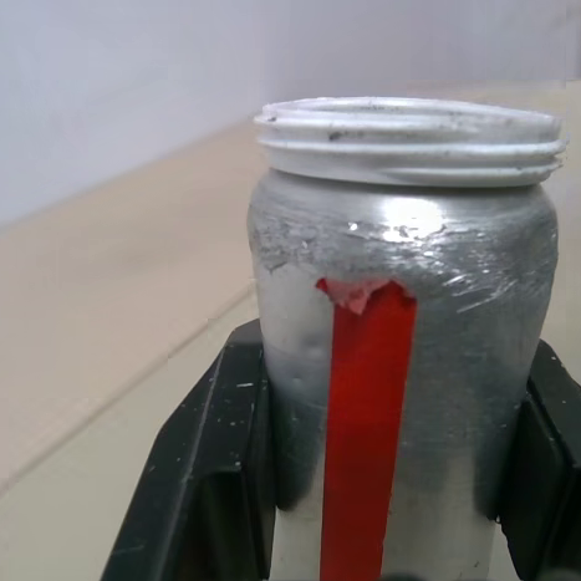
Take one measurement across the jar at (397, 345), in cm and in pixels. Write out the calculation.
True size ~ 3.6 cm
Opposite edges: (264, 338), (533, 353)
Size in the image = sqrt((533 - 264)**2 + (353 - 338)**2) = 269 px
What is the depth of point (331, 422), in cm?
6.3
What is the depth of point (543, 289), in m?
0.06
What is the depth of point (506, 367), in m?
0.06
